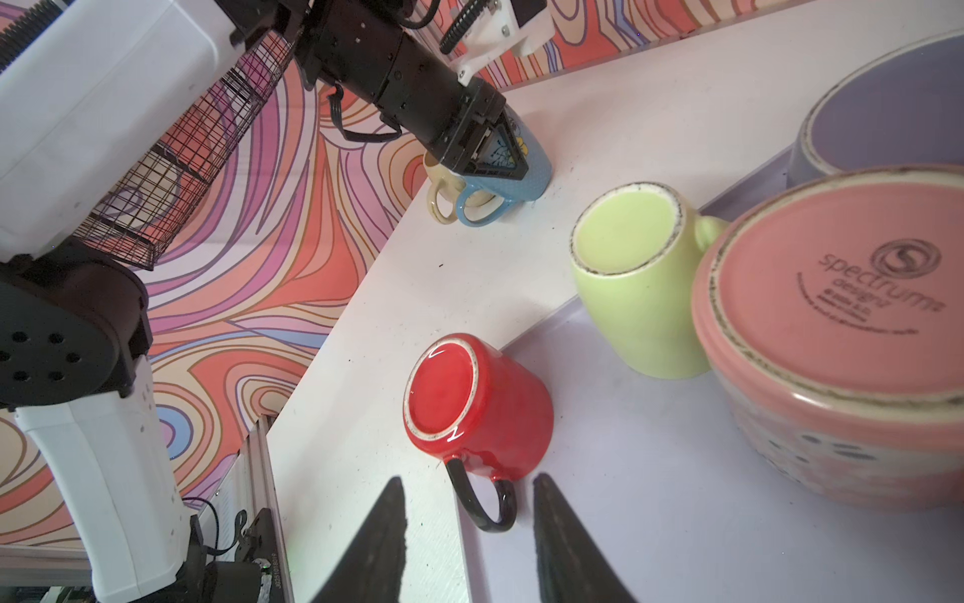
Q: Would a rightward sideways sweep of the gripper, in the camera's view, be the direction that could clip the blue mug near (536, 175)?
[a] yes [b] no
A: a
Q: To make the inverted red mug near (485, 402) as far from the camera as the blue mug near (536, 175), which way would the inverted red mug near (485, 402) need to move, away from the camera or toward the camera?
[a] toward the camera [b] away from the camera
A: b
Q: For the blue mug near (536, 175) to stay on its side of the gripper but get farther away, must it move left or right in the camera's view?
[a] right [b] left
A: a
